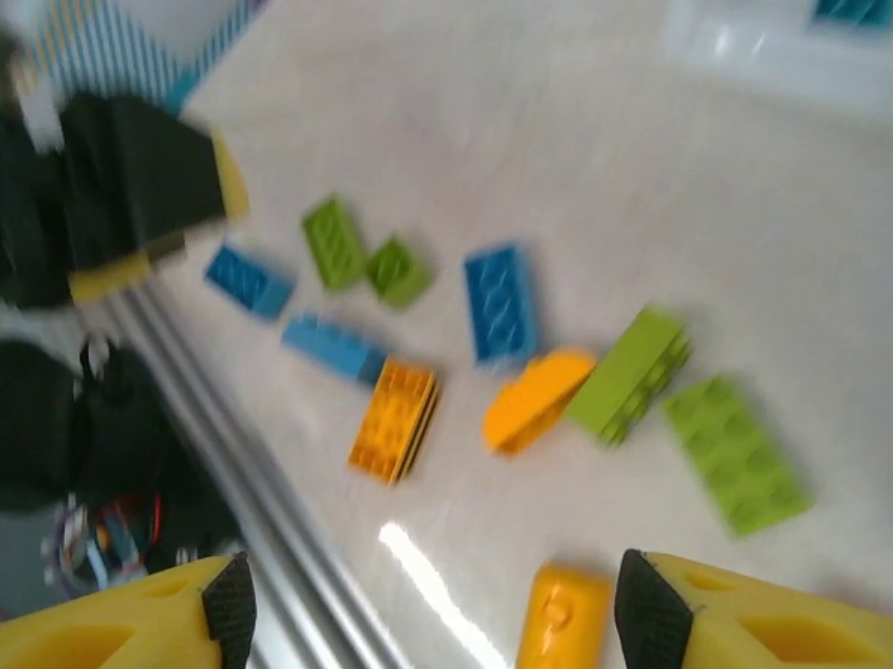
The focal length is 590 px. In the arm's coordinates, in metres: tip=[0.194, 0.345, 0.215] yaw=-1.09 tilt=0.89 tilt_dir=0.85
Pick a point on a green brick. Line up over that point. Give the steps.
Green brick: at (756, 492)
Going straight down, the gripper lands at: (618, 578)
Error right in the picture ≈ 0.060 m
Error up in the picture ≈ 0.032 m
Picture right, in the arm's axes = (cos(yaw), sin(yaw)) = (cos(-1.09), sin(-1.09)) = (0.462, -0.887)
Picture up, in the arm's axes = (-sin(yaw), cos(yaw)) = (0.887, 0.462)
Move = error right · picture right + error up · picture up = 0.060 · (0.462, -0.887) + 0.032 · (0.887, 0.462) = (0.056, -0.038) m
Goal = tip + move = (0.194, 0.345) + (0.056, -0.038) = (0.250, 0.307) m
Distance to move = √(0.056² + (-0.038)²) = 0.068 m
Lined up before moving (within 0.02 m)? 0.068 ≥ 0.02, so no
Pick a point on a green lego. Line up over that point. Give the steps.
Green lego: at (332, 236)
Going straight down, the gripper lands at: (618, 578)
Error right in the picture ≈ -0.152 m
Error up in the picture ≈ 0.210 m
Picture right, in the arm's axes = (cos(yaw), sin(yaw)) = (cos(-1.09), sin(-1.09)) = (0.462, -0.887)
Picture up, in the arm's axes = (-sin(yaw), cos(yaw)) = (0.887, 0.462)
Move = error right · picture right + error up · picture up = -0.152 · (0.462, -0.887) + 0.210 · (0.887, 0.462) = (0.116, 0.232) m
Goal = tip + move = (0.194, 0.345) + (0.116, 0.232) = (0.310, 0.577) m
Distance to move = √(0.116² + 0.232²) = 0.259 m
Lined up before moving (within 0.02 m)? 0.259 ≥ 0.02, so no
